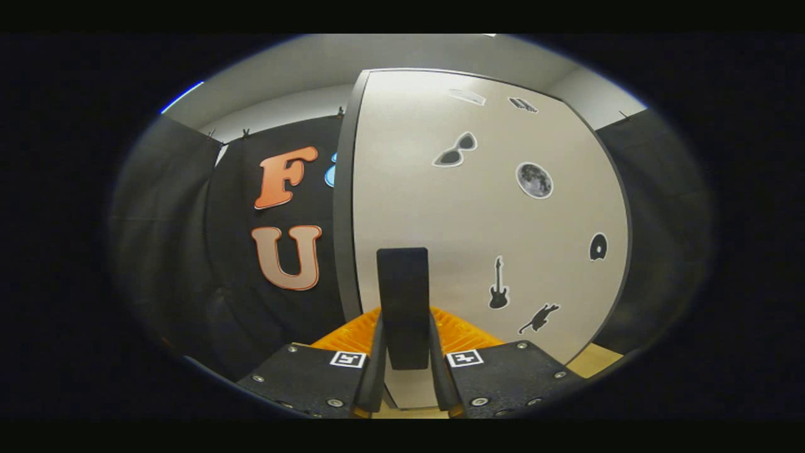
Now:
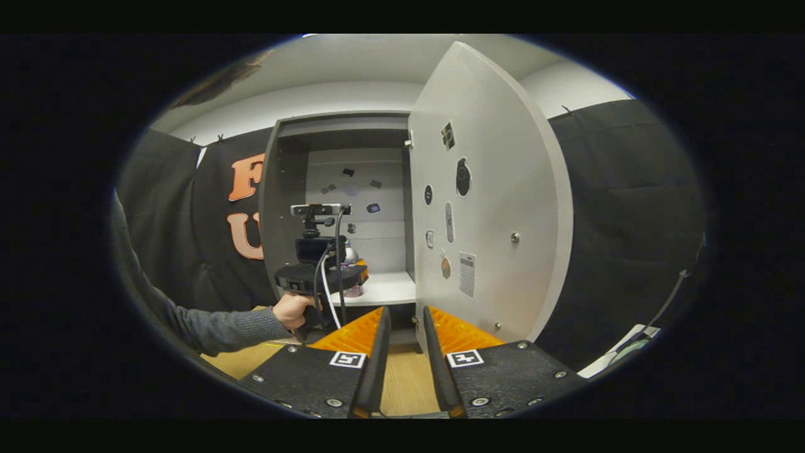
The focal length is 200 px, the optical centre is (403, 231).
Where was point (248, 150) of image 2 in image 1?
[282, 146]
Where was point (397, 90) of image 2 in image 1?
hidden
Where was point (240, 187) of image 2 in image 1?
[270, 191]
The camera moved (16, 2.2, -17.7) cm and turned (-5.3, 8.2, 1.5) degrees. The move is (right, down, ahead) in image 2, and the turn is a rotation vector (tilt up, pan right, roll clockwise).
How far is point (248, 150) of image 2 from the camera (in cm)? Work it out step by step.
In image 1: (282, 146)
Lens distortion: too large to triangulate
Estimated depth ≈ 72.8 cm
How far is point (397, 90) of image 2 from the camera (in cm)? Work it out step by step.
In image 1: hidden, so can't triangulate
Estimated depth ≈ 118.7 cm
